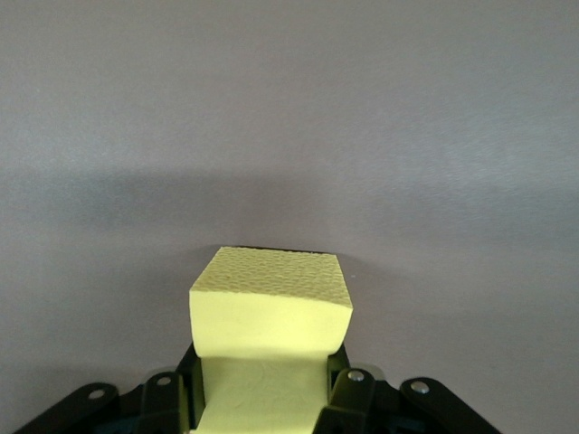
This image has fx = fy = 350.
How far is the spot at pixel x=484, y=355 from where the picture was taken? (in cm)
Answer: That's 19 cm.
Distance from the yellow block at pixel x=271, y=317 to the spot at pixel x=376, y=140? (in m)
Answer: 0.11 m
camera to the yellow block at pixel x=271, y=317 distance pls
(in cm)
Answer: It's 13 cm away.
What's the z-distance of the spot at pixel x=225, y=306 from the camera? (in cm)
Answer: 13 cm from the camera.
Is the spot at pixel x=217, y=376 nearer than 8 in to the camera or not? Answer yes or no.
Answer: yes
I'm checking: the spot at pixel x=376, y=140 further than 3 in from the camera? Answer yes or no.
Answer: yes
